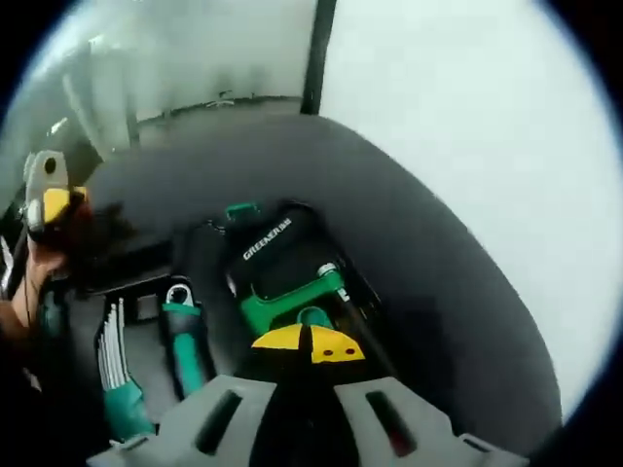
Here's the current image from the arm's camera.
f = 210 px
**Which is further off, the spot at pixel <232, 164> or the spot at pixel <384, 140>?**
The spot at pixel <384, 140>, it's more distant.

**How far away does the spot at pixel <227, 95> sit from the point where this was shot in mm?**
496 mm or so.

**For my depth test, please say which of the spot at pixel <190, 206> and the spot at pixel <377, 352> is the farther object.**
The spot at pixel <190, 206> is farther.

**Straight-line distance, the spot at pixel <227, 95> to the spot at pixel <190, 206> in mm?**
Around 491 mm.

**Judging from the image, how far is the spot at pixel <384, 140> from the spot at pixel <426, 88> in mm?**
Best guess: 167 mm.

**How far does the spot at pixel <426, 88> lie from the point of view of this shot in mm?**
About 261 mm.

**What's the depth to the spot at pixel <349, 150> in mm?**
The camera is 386 mm from the spot at pixel <349, 150>.

